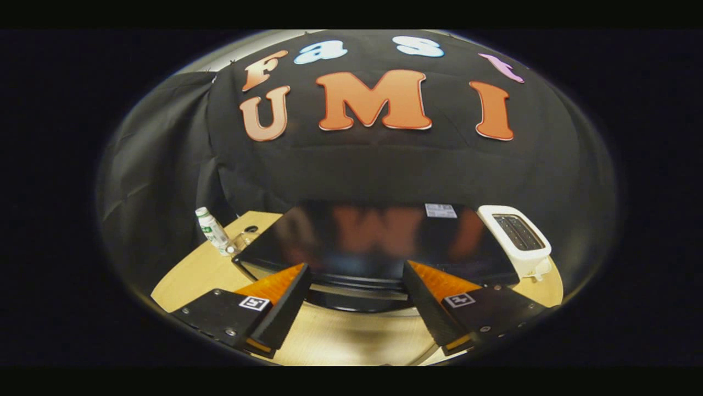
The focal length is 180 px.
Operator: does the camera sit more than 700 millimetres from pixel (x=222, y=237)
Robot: no
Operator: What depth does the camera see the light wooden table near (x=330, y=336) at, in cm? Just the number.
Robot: 23.5
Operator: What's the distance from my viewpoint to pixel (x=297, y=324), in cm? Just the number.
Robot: 25.7
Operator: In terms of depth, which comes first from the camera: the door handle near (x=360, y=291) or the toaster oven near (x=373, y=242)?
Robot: door handle
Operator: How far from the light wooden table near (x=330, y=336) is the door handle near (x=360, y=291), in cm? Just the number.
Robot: 18.9
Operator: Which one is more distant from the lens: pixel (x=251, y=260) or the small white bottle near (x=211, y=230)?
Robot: small white bottle near (x=211, y=230)
